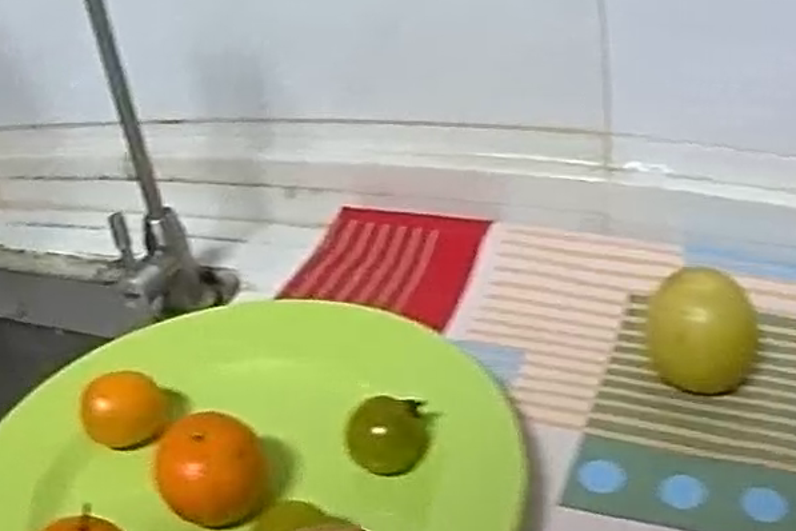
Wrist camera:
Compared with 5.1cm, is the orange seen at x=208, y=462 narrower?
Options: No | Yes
Yes
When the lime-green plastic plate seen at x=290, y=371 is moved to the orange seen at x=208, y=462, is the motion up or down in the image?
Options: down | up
down
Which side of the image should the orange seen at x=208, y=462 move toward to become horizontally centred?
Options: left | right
right
